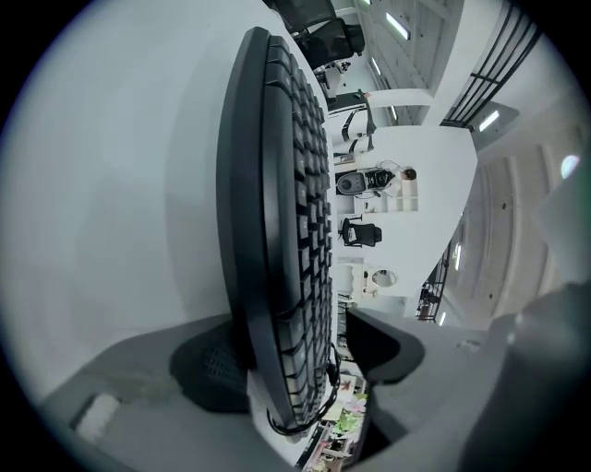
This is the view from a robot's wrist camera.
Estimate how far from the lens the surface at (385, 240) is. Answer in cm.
269.5 cm
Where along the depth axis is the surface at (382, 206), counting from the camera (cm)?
256.6 cm
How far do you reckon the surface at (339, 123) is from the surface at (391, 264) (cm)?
287.1 cm
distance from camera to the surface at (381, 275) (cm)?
292.1 cm
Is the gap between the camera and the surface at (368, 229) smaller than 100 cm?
No
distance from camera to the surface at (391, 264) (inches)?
107.8 in
